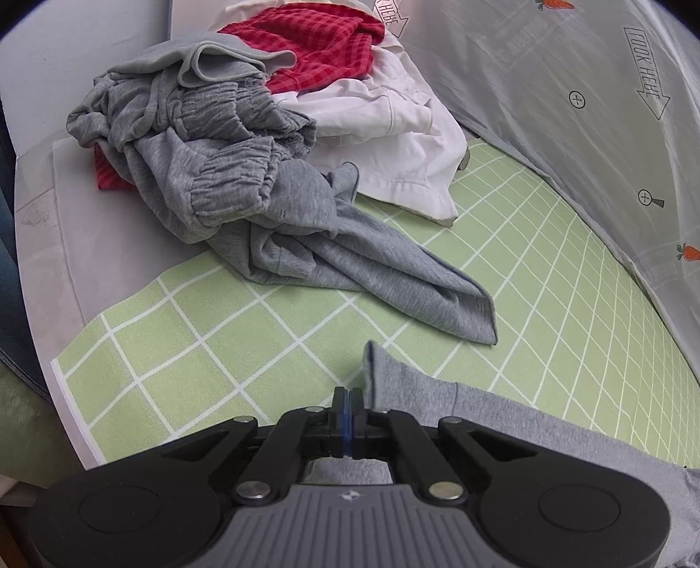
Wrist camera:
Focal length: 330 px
For this image, determine the depth of the red checked garment located at [324, 44]. In m, please. Leave out the unit. -> 0.272
I wonder if the printed grey sheet located at [591, 109] is further away from the camera than the spot at [140, 77]. -> Yes.
Checking: how far is the white shirt located at [394, 131] from my camera right now? In m, please. Leave out the unit. -> 0.242
What's the z-distance of the mat located at [184, 332] from the camera? In m, please. Leave out the unit. -> 0.182
Which is closer to the camera if you compare the spot at [336, 39] and the spot at [290, 442]? -> spot at [290, 442]
the camera and the spot at [186, 273] more than 0.09 m apart? -> Yes.
